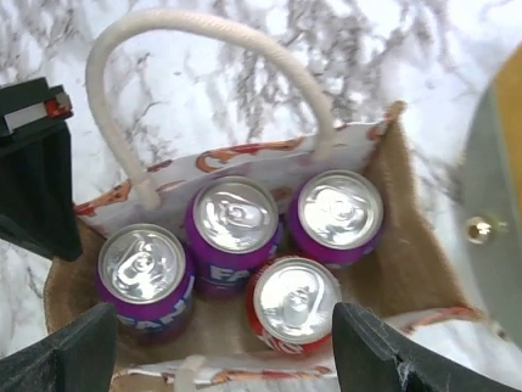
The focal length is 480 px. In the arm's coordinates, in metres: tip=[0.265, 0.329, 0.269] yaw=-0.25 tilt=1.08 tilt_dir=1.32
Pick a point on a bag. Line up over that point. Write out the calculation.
Bag: at (405, 280)
Going straight down, the gripper lands at: (235, 336)
Offset right in the picture ≈ 0.119 m
Offset up in the picture ≈ 0.035 m
Picture right, in the arm's axes = (cos(yaw), sin(yaw)) = (cos(-0.25), sin(-0.25)) = (0.969, -0.247)
Picture up, in the arm's axes = (-sin(yaw), cos(yaw)) = (0.247, 0.969)
Move = offset right * picture right + offset up * picture up = 0.119 * (0.969, -0.247) + 0.035 * (0.247, 0.969) = (0.124, 0.005) m
Goal = tip + move = (0.265, 0.329) + (0.124, 0.005) = (0.389, 0.334) m
Distance to move = sqrt(0.124^2 + 0.005^2) = 0.124 m
Lined up before moving (within 0.02 m)? 0.124 >= 0.02, so no
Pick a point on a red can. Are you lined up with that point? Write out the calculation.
Red can: at (295, 292)
Going straight down, the gripper lands at: (235, 336)
Offset right in the picture ≈ 0.039 m
Offset up in the picture ≈ 0.023 m
Picture right, in the arm's axes = (cos(yaw), sin(yaw)) = (cos(-0.25), sin(-0.25)) = (0.969, -0.247)
Picture up, in the arm's axes = (-sin(yaw), cos(yaw)) = (0.247, 0.969)
Move = offset right * picture right + offset up * picture up = 0.039 * (0.969, -0.247) + 0.023 * (0.247, 0.969) = (0.043, 0.013) m
Goal = tip + move = (0.265, 0.329) + (0.043, 0.013) = (0.308, 0.342) m
Distance to move = sqrt(0.043^2 + 0.013^2) = 0.045 m
Lined up (within 0.02 m)? 0.045 >= 0.02, so no
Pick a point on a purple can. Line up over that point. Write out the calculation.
Purple can: at (233, 216)
Going straight down, the gripper lands at: (235, 336)
Offset right in the picture ≈ 0.001 m
Offset up in the picture ≈ 0.074 m
Picture right, in the arm's axes = (cos(yaw), sin(yaw)) = (cos(-0.25), sin(-0.25)) = (0.969, -0.247)
Picture up, in the arm's axes = (-sin(yaw), cos(yaw)) = (0.247, 0.969)
Move = offset right * picture right + offset up * picture up = 0.001 * (0.969, -0.247) + 0.074 * (0.247, 0.969) = (0.019, 0.071) m
Goal = tip + move = (0.265, 0.329) + (0.019, 0.071) = (0.284, 0.400) m
Distance to move = sqrt(0.019^2 + 0.071^2) = 0.073 m
Lined up before moving (within 0.02 m)? 0.073 >= 0.02, so no
